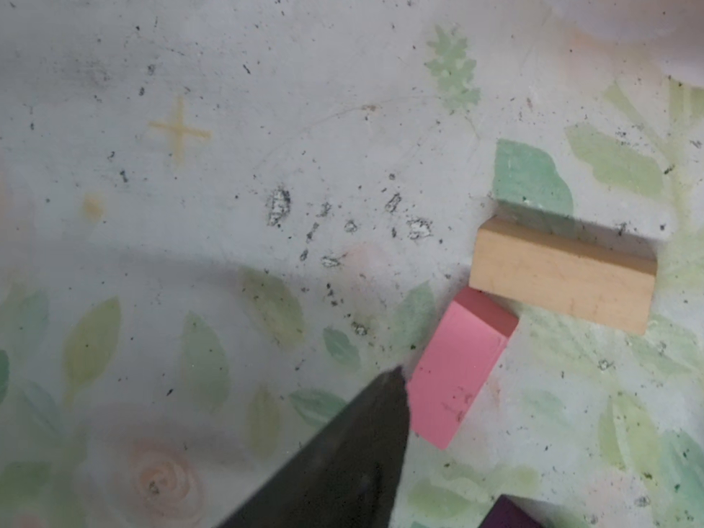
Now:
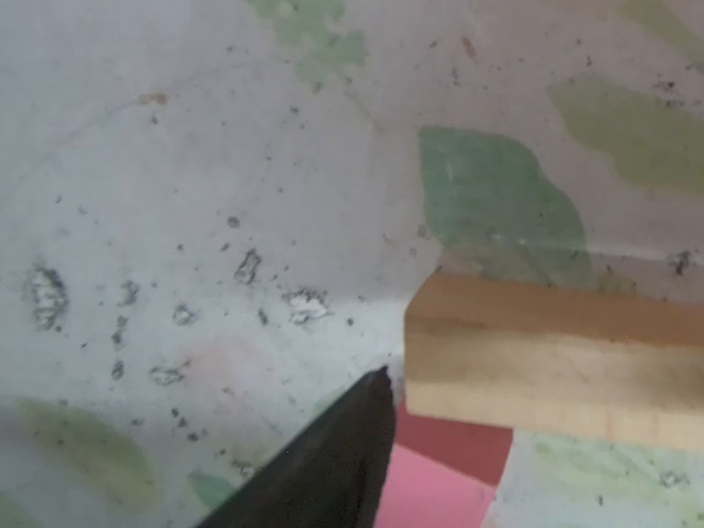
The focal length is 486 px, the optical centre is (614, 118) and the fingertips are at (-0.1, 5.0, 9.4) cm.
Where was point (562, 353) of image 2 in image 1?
[553, 261]
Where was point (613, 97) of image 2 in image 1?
[595, 136]
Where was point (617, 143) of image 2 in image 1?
[595, 160]
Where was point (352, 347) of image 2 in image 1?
[438, 257]
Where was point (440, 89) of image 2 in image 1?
[512, 121]
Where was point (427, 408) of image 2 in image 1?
[479, 284]
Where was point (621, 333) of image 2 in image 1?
[584, 255]
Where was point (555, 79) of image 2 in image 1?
[568, 124]
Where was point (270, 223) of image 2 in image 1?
[411, 179]
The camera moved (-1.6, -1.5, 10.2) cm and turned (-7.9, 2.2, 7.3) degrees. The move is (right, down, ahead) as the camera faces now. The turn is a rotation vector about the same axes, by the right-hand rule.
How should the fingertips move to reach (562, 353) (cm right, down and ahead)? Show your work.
Match in image 1: (553, 261)
Lens distortion: small
Without the rotation = (553, 261) rotated by (7.9, -2.2, -7.3) degrees = (550, 199)
Parallax in y = 199 - 353 = -154 px
Pixels from centre = 199 - 118 = 81 px
Depth = (focal length * move down - pixels from centre * move ahead) / parallax = (486 * (-1.5) - 81 * 10.2) / (-154) = (-729 - 826.2) / (-154) = -1555.2 / (-154) = 10.1 cm
Right of the camera ~ -1.1 cm
Down from the camera ~ 4.5 cm
From the fingertips = (right, down, depth) - fingertips = (-1.1, 4.5, 10.1) - (-0.1, 5.0, 9.4) = (-1.0, -0.5, 0.7) cm
Between the fingers? maybe
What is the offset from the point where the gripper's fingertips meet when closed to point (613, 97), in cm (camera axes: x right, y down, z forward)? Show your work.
Match in image 1: (595, 136)
Lens distortion: small
Without the rotation = (595, 136) rotated by (7.9, -2.2, -7.3) degrees = (574, 72)
Parallax in x = 574 - 613 = -39 px
Pixels from centre = 574 - 614 = -40 px
Depth = (focal length * move right - pixels from centre * move ahead) / parallax = (486 * (-1.6) - (-40) * 10.2) / (-39) = (-777.6 - (-408)) / (-39) = -369.6 / (-39) = 9.5 cm
Right of the camera = (x - centre x) * depth / focal length = (613 - 614) * 9.5 / 486 = 0.0 cm
Down from the camera = (y - centre y) * depth / focal length = (97 - 118) * 9.5 / 486 = -0.4 cm
From the fingertips = (right, down, depth) - fingertips = (0.0, -0.4, 9.5) - (-0.1, 5.0, 9.4) = (0.1, -5.4, 0.1) cm
Between the fingers? no
